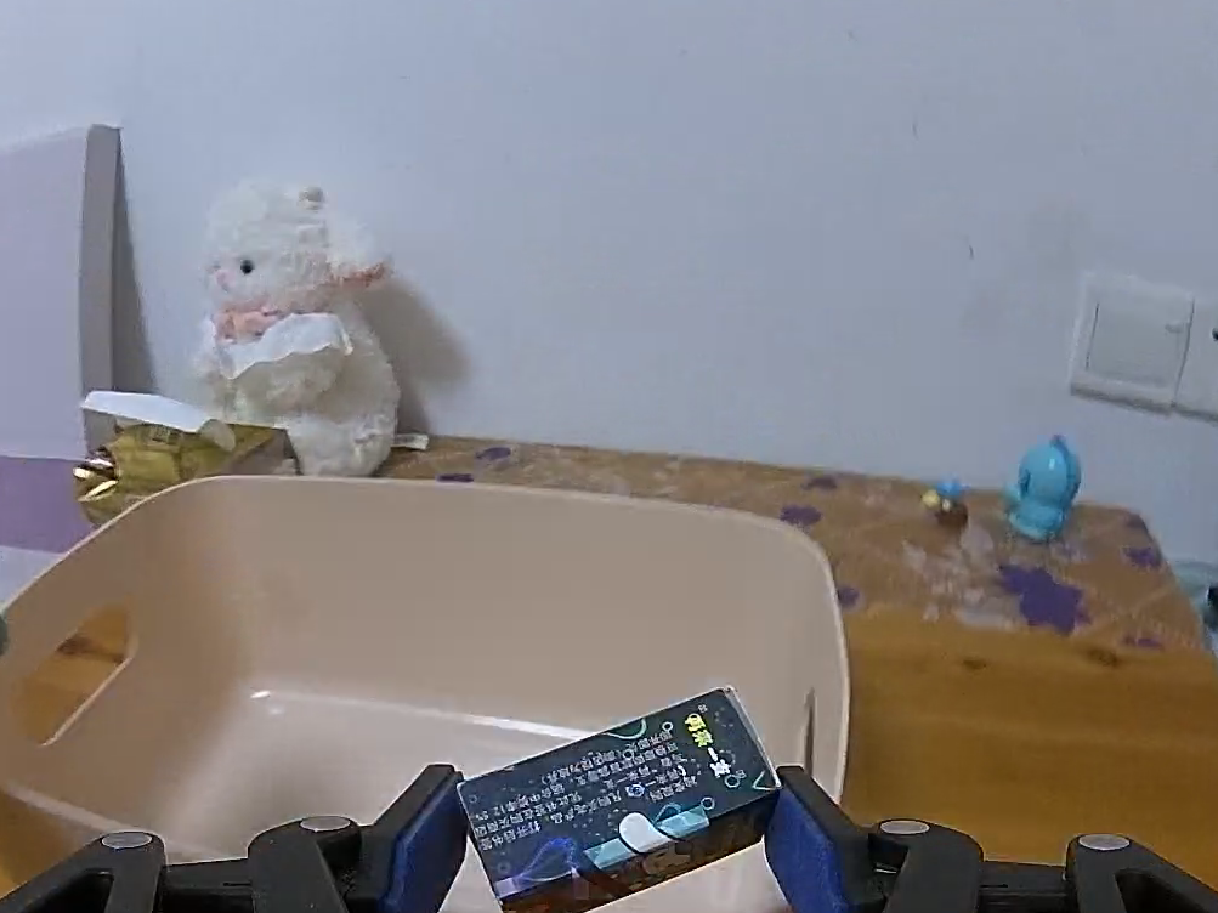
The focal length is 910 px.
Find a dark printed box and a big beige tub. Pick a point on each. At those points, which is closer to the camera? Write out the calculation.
Dark printed box: at (584, 824), depth ≈ 12.7 cm
Big beige tub: at (328, 638), depth ≈ 41.2 cm
Comparison: 12.7 < 41.2
Answer: dark printed box
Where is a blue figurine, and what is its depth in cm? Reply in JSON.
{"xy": [1037, 500], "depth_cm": 57.3}
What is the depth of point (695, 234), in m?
0.608
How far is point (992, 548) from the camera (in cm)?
57.3
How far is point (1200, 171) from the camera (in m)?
0.498
